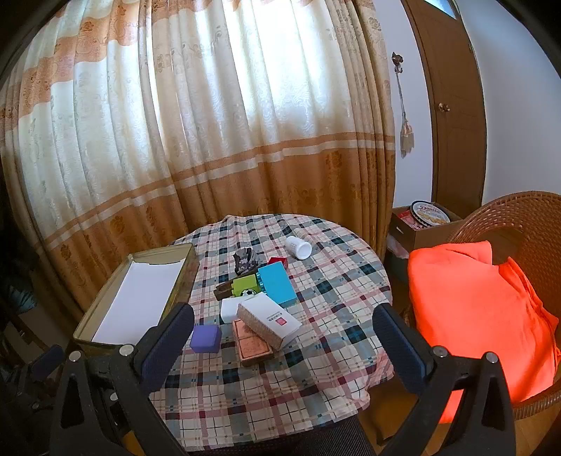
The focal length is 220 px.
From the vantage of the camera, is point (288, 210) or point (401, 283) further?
point (401, 283)

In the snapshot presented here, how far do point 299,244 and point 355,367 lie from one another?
24.8cm

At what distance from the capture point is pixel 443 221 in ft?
2.948

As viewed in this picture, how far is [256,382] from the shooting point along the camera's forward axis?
20.6cm

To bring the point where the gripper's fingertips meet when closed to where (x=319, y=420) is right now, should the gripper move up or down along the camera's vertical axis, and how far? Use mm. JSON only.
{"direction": "down", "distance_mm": 138}

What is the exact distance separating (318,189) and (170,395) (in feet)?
2.801

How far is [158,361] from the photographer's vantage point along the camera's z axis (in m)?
0.065

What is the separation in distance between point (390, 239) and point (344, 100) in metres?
0.736

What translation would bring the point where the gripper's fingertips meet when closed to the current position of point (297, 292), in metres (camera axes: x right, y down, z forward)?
(0.023, 0.045, 0.210)

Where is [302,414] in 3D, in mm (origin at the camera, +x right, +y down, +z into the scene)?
(20, 172, 163)

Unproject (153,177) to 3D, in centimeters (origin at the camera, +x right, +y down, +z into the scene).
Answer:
(-49.5, -24.6, 69.3)

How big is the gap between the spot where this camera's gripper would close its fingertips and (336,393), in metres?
0.138

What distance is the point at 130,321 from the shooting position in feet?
0.993

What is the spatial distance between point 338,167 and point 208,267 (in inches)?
27.49

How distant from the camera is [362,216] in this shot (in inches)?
35.74

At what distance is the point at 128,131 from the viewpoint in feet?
1.807

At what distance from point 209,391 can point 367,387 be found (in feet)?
0.592

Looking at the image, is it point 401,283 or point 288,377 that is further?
point 401,283

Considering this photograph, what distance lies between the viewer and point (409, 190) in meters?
1.101

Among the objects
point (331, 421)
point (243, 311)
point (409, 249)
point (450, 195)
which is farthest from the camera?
point (450, 195)

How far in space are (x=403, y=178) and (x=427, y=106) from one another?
1.673ft

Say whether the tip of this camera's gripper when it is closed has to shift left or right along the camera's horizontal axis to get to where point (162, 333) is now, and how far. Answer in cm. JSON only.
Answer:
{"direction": "left", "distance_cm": 5.1}

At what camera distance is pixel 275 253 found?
0.454 m

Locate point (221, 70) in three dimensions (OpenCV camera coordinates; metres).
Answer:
(-0.208, -0.575, 0.532)

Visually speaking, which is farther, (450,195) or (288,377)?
(450,195)

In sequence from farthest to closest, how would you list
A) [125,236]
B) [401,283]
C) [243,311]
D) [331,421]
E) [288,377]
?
[401,283]
[125,236]
[243,311]
[288,377]
[331,421]

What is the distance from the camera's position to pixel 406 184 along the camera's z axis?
1073 mm
